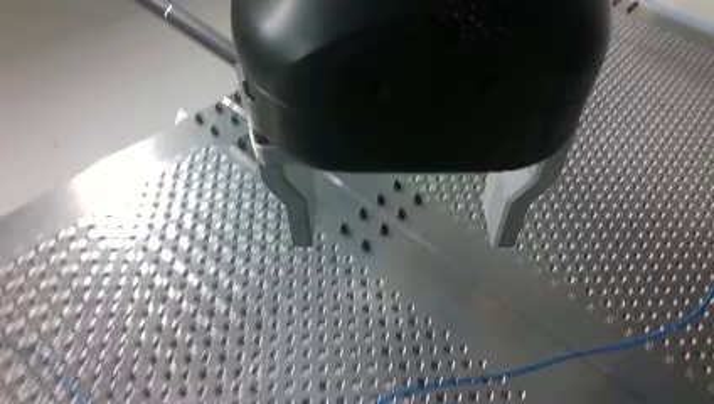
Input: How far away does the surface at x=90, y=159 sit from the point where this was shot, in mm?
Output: 606 mm.
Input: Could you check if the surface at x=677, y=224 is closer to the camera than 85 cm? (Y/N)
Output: Y
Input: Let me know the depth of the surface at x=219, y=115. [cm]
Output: Around 63.5 cm.
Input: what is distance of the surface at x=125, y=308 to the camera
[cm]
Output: The surface at x=125, y=308 sits about 45.9 cm away.
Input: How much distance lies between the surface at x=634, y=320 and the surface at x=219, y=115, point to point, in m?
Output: About 0.514 m apart.
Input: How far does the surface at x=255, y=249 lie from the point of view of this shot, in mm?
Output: The depth is 514 mm.
